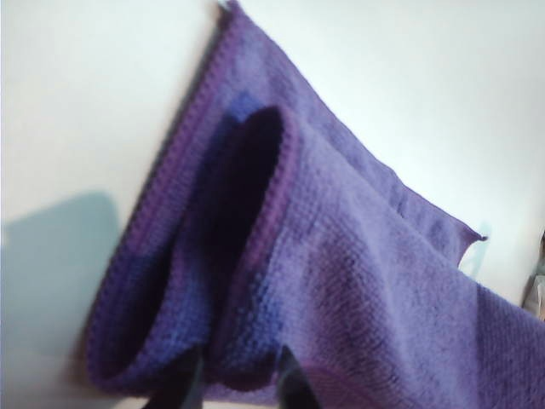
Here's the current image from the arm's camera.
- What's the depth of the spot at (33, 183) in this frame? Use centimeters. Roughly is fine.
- 9 cm
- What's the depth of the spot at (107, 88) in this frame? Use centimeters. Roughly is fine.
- 9 cm
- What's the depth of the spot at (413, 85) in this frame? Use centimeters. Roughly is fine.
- 20 cm
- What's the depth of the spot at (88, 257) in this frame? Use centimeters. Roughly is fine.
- 10 cm
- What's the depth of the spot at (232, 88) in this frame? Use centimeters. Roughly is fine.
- 11 cm
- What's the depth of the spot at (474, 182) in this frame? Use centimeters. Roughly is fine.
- 32 cm
